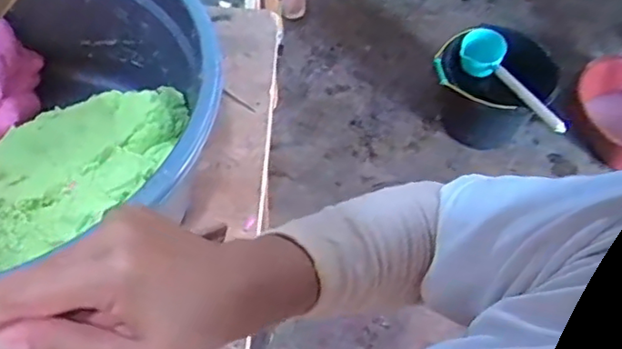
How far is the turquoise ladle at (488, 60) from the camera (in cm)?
166.3
